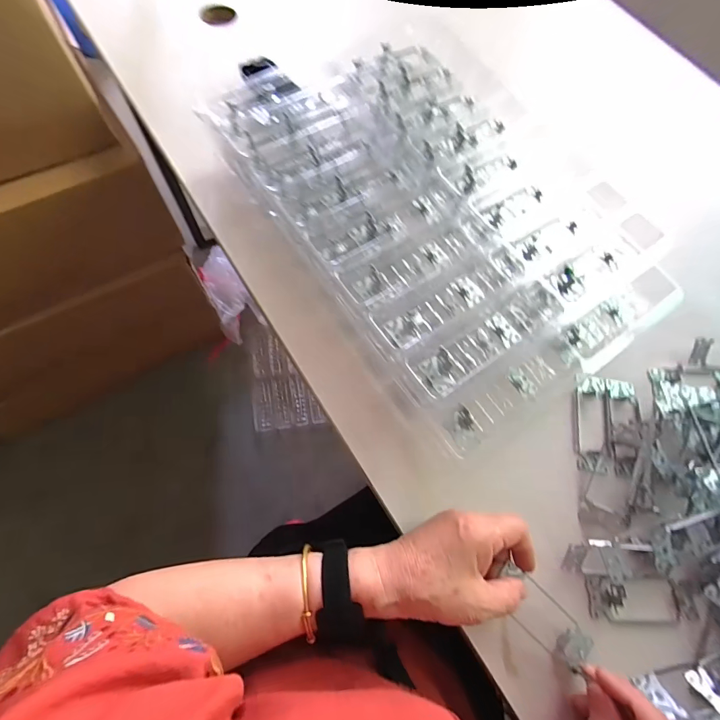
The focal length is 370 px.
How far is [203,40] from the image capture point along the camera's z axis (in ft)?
1.856

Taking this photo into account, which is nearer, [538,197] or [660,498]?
[660,498]

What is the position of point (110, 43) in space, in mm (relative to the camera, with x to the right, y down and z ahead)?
(-356, -452, 531)

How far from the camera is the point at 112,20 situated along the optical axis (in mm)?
545

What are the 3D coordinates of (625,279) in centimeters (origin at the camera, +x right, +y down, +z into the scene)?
(26.6, -8.0, 37.3)

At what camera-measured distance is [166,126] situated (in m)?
0.506

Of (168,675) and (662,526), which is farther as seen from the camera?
(662,526)

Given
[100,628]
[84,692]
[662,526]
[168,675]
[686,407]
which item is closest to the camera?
[84,692]

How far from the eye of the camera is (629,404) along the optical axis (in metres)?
0.417

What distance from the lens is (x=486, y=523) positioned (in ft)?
0.989

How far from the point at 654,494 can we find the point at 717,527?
54 mm

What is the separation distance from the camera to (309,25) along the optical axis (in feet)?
1.988

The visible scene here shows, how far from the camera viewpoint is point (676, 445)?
0.380 m

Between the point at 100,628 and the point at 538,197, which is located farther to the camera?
the point at 538,197

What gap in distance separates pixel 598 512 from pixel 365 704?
0.935ft

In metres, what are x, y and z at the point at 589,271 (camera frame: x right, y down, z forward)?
(0.250, -0.096, 0.405)

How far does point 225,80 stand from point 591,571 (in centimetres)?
76.3

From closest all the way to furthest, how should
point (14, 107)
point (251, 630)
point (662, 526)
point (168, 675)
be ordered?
point (168, 675)
point (251, 630)
point (662, 526)
point (14, 107)

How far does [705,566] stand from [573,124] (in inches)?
18.95

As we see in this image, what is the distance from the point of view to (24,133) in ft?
1.548

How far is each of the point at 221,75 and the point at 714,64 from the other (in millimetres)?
797

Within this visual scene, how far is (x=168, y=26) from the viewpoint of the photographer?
0.563 metres

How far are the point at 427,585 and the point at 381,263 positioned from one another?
0.286 metres
